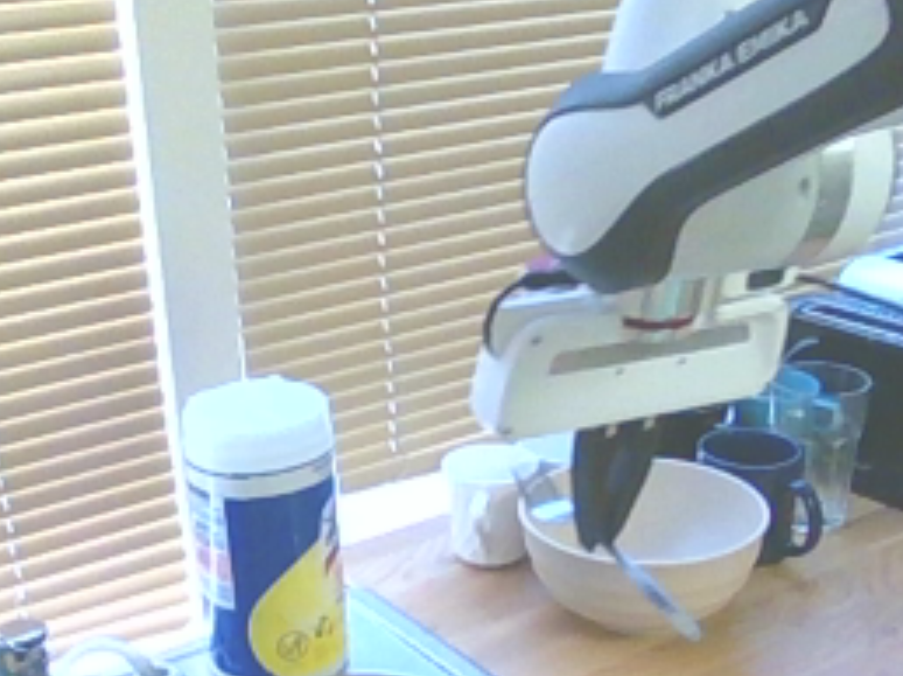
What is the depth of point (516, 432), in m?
0.786
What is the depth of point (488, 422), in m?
0.780
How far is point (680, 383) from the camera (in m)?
0.823
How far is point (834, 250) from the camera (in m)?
0.663
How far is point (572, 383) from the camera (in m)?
0.786
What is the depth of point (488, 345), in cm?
76.5
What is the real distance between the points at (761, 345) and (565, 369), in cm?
13.8
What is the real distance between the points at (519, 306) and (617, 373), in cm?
7.9
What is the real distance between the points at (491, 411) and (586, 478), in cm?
10.6
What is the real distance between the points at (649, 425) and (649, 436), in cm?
0.8
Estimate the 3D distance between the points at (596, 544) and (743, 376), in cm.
13.7
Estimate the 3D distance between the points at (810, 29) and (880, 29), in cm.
2.9
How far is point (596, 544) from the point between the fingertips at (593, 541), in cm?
1.4
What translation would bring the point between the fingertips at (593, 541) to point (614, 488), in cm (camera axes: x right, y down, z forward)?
0.8, -3.4, -2.8
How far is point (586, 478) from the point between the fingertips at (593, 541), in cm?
5.6
